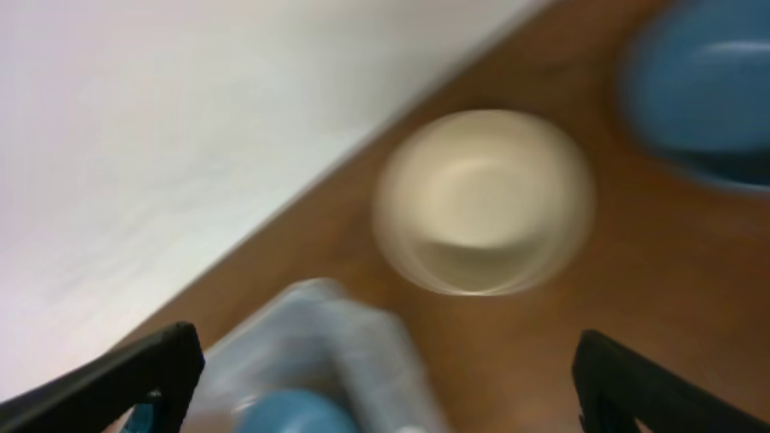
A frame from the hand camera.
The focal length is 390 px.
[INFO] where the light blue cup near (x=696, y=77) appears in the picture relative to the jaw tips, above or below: Above.
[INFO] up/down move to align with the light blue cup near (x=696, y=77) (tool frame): 41 mm up.
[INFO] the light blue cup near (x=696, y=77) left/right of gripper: Right.
